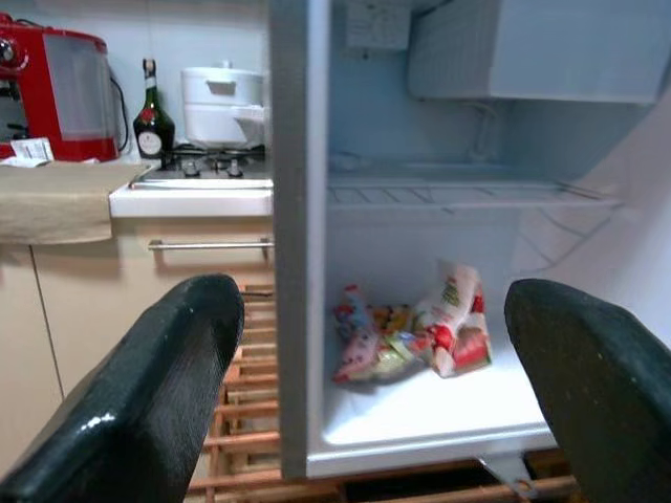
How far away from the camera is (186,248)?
73.0 centimetres

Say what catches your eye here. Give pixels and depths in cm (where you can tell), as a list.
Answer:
- wire shelf (460, 191)
- white pot (222, 103): 91.5 cm
- dark bottle (154, 119): 104.3 cm

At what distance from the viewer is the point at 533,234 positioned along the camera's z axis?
0.563 metres

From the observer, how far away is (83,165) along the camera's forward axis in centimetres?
90.7

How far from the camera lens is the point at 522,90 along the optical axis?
0.391 meters

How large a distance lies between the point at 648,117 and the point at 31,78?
1073mm

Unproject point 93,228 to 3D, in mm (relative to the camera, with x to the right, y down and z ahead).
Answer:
(-399, -33, 686)

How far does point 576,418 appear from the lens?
0.075 metres

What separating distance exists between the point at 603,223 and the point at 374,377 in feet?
1.037

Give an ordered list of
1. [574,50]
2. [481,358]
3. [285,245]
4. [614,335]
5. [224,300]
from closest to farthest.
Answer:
[614,335], [224,300], [285,245], [574,50], [481,358]

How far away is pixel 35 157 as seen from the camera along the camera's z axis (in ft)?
3.010

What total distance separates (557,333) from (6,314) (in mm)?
898

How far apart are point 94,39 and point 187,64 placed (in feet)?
0.670

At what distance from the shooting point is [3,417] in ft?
2.597

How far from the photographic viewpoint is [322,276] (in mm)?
318

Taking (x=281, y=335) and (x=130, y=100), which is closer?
(x=281, y=335)

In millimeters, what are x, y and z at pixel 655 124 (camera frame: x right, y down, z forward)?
(317, -126, 426)

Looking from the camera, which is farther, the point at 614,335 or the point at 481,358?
the point at 481,358
